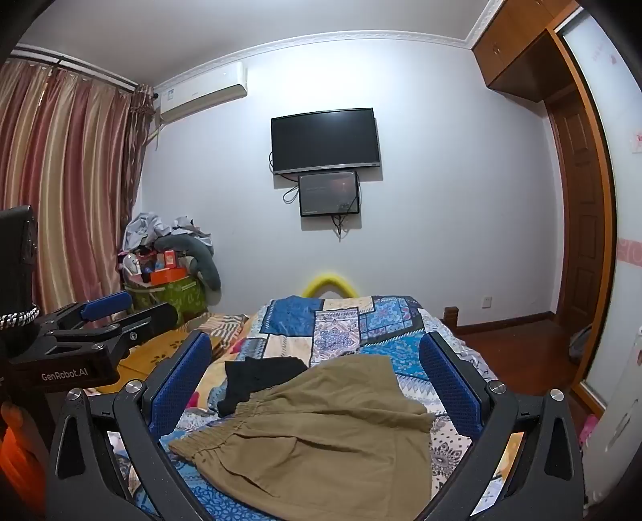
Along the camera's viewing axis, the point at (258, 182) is 170 cm out.
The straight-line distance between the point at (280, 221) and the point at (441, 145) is 130 cm.
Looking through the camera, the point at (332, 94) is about 150 cm away.
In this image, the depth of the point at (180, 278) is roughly 159 cm.
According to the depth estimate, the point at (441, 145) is 146 cm from the camera.
